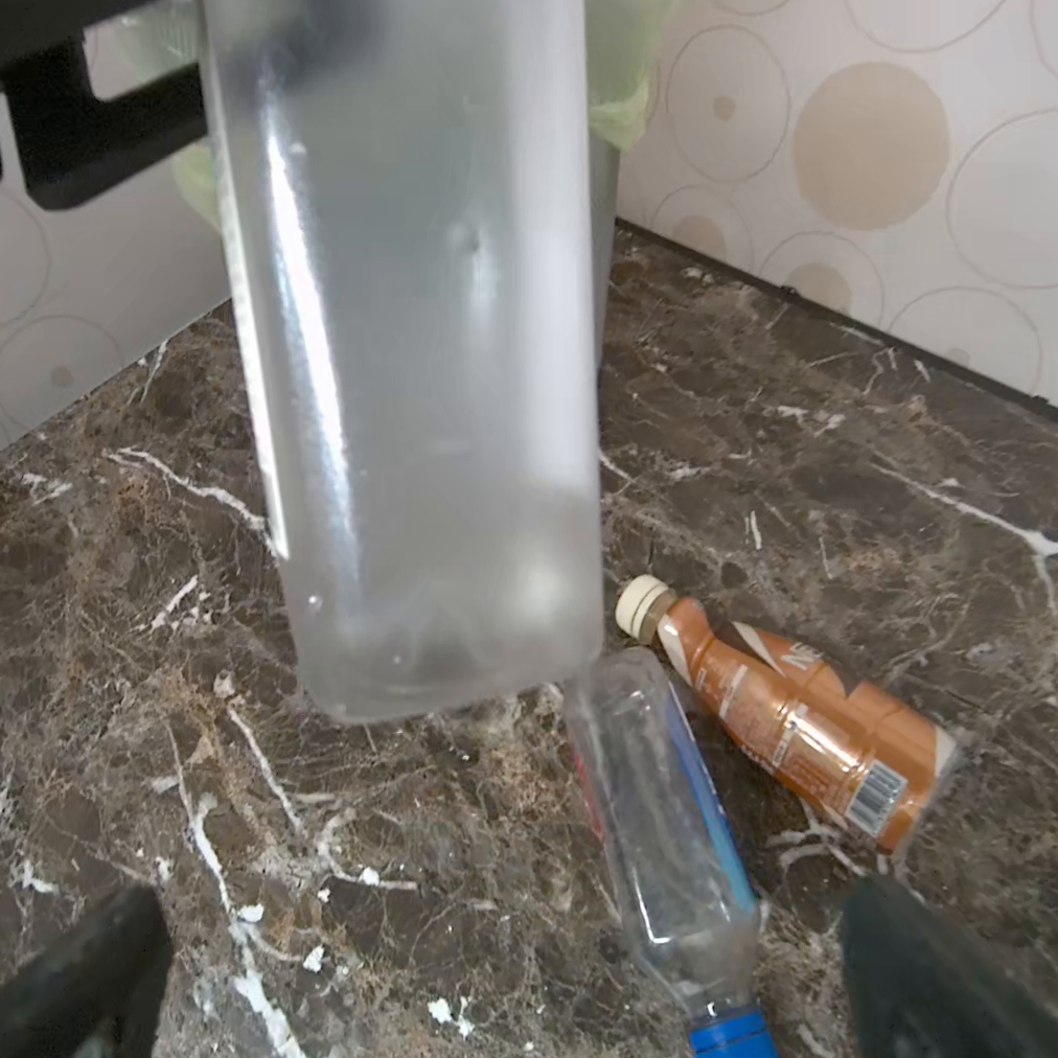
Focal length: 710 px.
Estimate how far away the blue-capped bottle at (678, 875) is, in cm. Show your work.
Actual span ≈ 5.3 cm
Endpoints: (614, 900), (738, 853)
Span in the image = √((738 - 614)² + (900 - 853)²) = 133 px
Distance from the camera = focal length × actual span / span in the image = 710 × 5.3 / 133 = 28.3 cm
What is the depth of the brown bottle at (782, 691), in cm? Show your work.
Actual span ≈ 5.4 cm
Endpoints: (743, 749), (811, 649)
Span in the image = √((811 - 743)² + (749 - 649)²) = 121 px
Distance from the camera = focal length × actual span / span in the image = 710 × 5.4 / 121 = 31.7 cm
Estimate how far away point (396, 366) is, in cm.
11.9
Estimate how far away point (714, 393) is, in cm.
50.1
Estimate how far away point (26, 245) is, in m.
0.545
